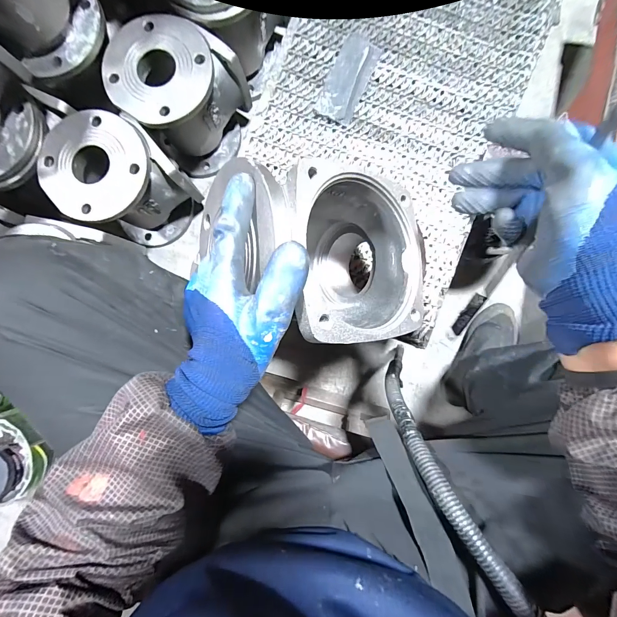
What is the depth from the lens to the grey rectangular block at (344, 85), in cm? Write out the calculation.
Edge pixels: (366, 38), (328, 119)
True size parallel to the image plane ≈ 13.8 cm
Size in the image = √((366 - 328)² + (119 - 38)²) = 89 px
Focal length ≈ 300 px
Distance from the camera = focal length · true size / size in the image = 300 · 13.8 / 89 = 46.5 cm
